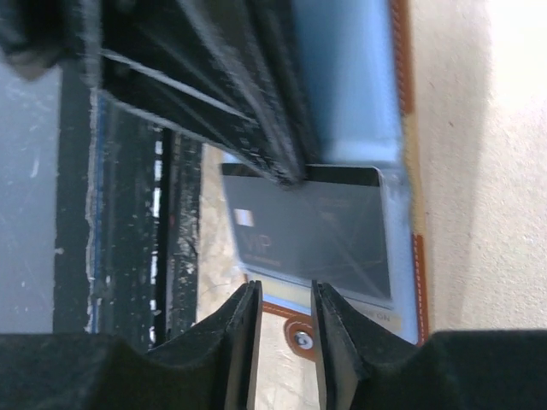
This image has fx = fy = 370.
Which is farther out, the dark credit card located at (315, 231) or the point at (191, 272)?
I think the point at (191, 272).
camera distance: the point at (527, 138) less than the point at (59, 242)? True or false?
true
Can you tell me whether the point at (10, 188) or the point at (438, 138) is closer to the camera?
Should be the point at (438, 138).
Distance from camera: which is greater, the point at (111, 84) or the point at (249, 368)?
It would be the point at (111, 84).
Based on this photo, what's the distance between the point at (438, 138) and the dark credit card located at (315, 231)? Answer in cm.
Approximately 7 centimetres.
